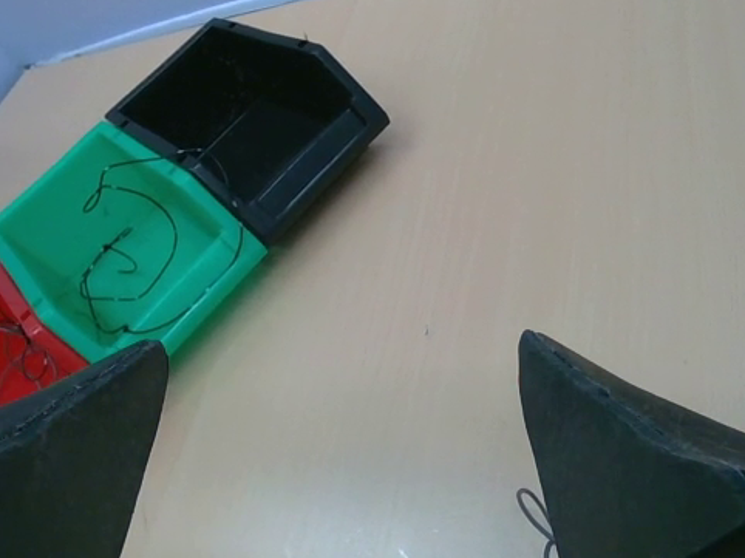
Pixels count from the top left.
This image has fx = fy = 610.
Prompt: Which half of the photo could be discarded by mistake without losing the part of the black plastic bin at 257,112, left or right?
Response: right

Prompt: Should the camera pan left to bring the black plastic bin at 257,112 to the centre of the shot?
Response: yes

